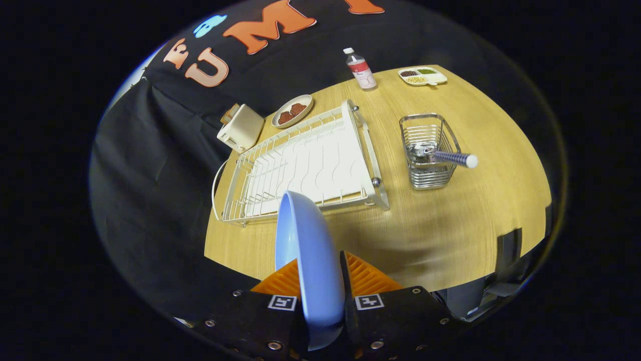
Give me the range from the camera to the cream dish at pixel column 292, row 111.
0.558 m
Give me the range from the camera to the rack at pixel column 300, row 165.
0.406 m
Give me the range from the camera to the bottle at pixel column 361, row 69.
0.340 m
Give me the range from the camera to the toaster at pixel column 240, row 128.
0.541 m
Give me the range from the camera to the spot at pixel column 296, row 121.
0.507 m
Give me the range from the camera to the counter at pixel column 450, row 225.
0.193 m
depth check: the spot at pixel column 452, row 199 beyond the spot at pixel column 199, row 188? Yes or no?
no
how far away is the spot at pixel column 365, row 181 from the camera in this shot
0.186 m
